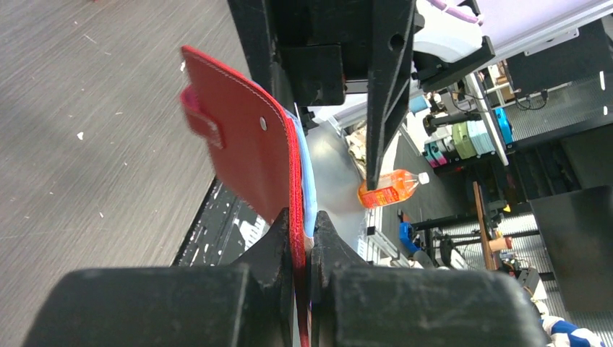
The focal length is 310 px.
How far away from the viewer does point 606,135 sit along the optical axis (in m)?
4.021

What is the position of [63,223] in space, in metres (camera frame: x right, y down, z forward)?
(-0.283, 0.055, 0.360)

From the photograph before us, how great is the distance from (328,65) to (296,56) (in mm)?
22

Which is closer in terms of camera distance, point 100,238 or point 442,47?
point 100,238

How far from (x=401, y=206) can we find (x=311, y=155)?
3.028m

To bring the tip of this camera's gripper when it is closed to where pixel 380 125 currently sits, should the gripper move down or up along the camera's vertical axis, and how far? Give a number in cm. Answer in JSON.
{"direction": "up", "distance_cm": 4.5}

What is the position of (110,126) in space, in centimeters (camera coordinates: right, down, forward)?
(-27.5, -6.9, 43.5)

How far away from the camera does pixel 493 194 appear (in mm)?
5082

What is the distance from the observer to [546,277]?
3325 millimetres

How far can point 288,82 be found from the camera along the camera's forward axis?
21.8 cm

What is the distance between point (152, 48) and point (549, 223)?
4.464m

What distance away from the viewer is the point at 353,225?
887 millimetres

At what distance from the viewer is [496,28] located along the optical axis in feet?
2.342

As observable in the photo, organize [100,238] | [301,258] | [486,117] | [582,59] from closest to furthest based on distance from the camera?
[301,258], [100,238], [582,59], [486,117]

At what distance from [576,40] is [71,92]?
3.662ft

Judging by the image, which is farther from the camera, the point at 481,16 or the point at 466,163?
the point at 466,163

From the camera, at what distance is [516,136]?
4483 millimetres

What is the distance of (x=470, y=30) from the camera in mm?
411

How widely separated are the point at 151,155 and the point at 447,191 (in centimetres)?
567.2

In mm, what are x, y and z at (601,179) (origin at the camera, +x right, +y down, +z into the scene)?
(3693, 52, 3861)

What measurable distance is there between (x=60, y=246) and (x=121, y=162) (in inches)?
5.13

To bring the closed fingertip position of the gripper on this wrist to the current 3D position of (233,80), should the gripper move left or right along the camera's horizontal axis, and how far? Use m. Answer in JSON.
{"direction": "left", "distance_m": 0.032}

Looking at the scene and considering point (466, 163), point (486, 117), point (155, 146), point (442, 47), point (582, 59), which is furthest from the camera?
point (466, 163)

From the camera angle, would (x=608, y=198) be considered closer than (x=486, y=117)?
No

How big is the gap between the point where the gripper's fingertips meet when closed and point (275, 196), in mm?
24

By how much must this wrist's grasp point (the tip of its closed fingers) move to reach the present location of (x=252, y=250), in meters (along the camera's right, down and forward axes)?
(-0.013, 0.004, -0.059)

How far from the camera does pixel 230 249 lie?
532mm
